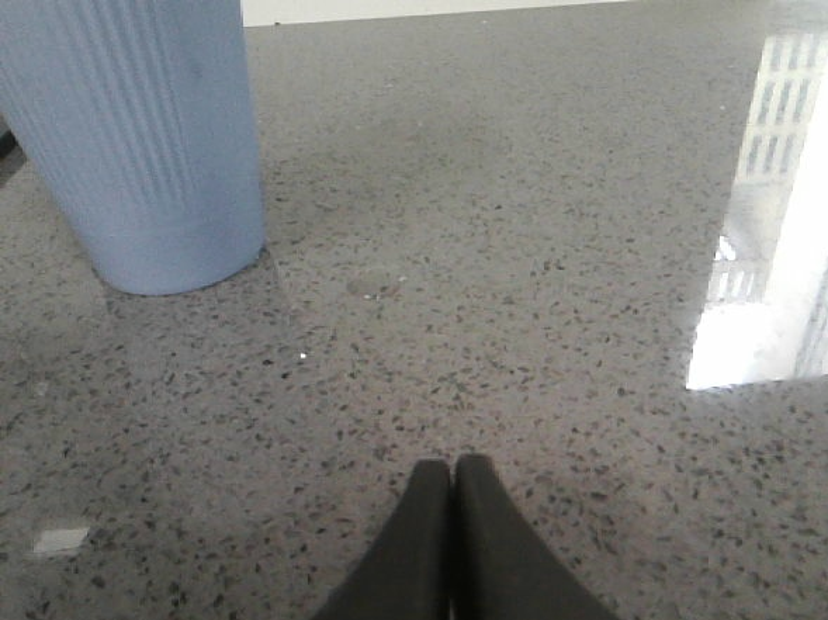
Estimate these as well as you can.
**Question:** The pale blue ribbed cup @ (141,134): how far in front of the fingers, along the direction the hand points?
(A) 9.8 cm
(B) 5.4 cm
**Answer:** (A) 9.8 cm

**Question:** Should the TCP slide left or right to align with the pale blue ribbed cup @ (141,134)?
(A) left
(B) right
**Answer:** (A) left

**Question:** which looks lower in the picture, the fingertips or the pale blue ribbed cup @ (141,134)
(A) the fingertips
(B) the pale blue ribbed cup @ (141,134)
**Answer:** (A) the fingertips

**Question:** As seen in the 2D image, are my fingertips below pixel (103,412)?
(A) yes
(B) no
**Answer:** (A) yes

